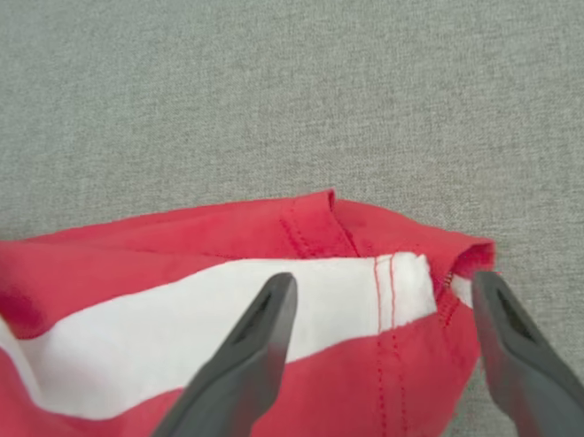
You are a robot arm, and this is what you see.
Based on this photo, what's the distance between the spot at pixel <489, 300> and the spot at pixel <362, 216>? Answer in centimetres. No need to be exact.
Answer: about 6 cm
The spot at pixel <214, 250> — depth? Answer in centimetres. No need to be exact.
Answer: about 16 cm
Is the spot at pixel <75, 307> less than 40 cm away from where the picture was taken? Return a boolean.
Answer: true
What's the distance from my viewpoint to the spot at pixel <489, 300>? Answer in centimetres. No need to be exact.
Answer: about 9 cm
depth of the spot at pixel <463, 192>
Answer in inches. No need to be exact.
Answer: about 6 in
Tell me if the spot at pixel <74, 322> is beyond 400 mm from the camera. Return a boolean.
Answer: false
